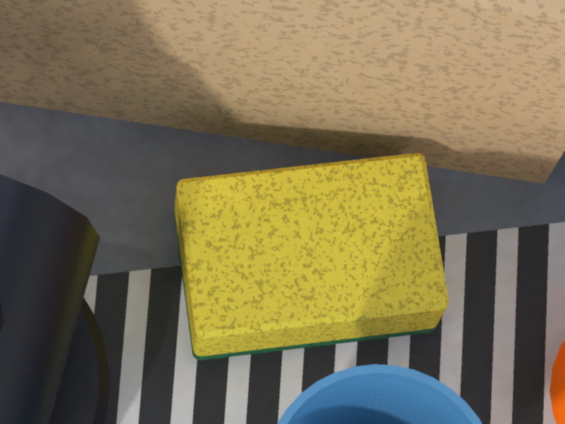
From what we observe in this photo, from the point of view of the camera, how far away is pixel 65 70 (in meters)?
0.869

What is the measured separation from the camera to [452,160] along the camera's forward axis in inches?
35.78

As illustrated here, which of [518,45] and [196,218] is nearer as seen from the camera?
[518,45]

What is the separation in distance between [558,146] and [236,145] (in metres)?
0.131

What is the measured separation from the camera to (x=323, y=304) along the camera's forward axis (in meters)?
0.858

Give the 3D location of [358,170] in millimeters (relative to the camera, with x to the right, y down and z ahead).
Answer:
(29, -16, 875)

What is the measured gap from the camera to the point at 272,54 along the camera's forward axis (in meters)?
0.824

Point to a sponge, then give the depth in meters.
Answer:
(309, 256), 0.863 meters

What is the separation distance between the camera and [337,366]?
0.893 meters

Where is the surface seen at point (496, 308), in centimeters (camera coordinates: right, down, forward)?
(8.5, 3.8, 90.4)

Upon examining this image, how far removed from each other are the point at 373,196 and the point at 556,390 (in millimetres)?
101

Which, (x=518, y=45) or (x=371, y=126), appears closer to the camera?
(x=518, y=45)

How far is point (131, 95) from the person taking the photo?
88.6 cm

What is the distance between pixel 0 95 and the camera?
2.974 feet

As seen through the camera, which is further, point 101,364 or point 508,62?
point 101,364

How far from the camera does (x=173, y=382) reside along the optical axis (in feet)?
2.908

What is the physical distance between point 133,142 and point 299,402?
171mm

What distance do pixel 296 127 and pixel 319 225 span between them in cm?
4.9
